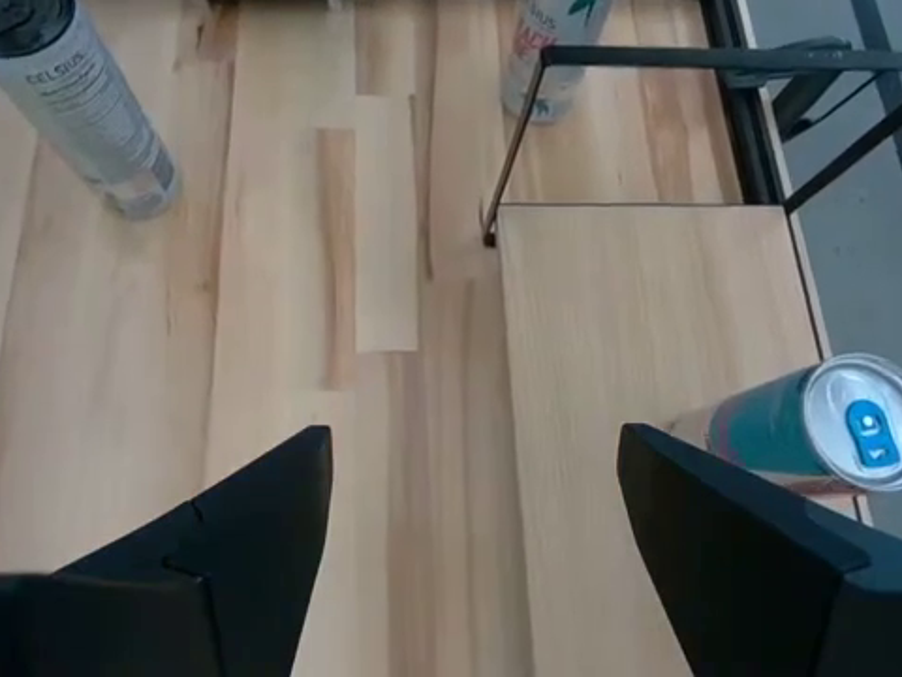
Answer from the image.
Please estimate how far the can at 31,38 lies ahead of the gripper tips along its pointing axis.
Projected onto the approach axis, the distance from the fingertips to the can at 31,38 comes to 0.222 metres.
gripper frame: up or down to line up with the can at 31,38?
To aim directly at the can at 31,38, the end effector must shift, in its own frame, up.
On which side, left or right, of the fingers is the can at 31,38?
Relative to the end effector, the can at 31,38 falls on the left.
